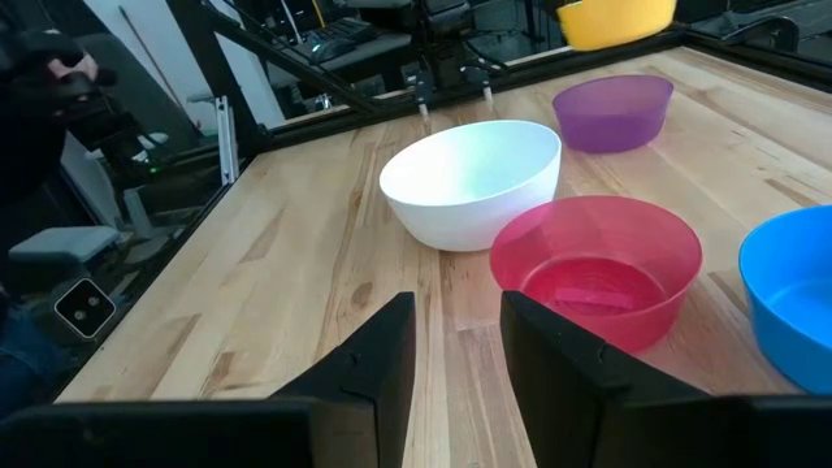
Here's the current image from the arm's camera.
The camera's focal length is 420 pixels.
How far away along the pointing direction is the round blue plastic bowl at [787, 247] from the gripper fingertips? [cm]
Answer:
12 centimetres
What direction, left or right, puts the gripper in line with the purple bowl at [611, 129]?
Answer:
right
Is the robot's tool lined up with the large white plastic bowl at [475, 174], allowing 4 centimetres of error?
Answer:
no
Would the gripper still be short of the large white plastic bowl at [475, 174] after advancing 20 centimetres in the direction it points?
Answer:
yes
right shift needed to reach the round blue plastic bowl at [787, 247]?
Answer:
yes
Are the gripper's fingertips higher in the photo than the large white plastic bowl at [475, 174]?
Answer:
no
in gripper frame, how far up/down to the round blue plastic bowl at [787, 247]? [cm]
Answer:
3 centimetres down
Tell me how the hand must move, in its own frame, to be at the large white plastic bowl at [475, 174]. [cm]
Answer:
4 centimetres to the right, then 4 centimetres down, then 33 centimetres forward
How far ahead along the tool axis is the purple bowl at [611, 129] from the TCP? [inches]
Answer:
13 inches
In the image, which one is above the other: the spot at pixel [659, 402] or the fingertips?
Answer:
the fingertips
